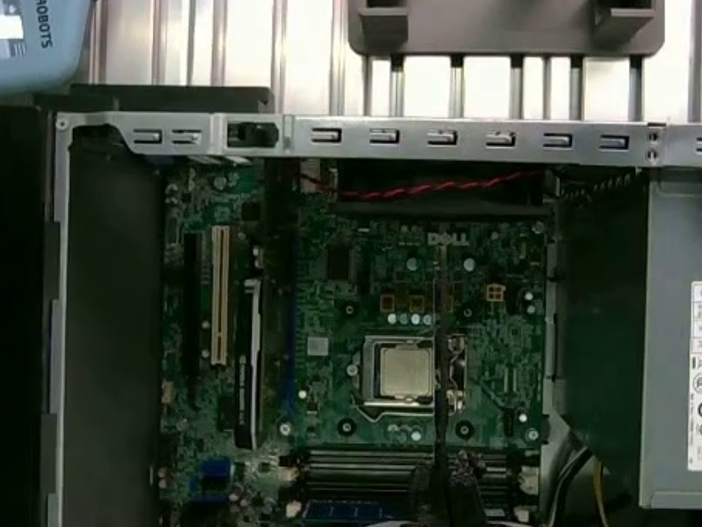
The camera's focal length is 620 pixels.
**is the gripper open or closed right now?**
Can't tell for sure, the dark shape at the bottom edge is too unclear to make out any jaws.

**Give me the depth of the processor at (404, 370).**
The depth is 15.2 in.

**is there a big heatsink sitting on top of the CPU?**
No, the top of the CPU is bare.

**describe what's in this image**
An open desktop computer case seen from above, with a green Dell motherboard, a silver CPU, memory slots, a card in an expansion slot and a grey metal box on the right, all on a ribbed metal surface.

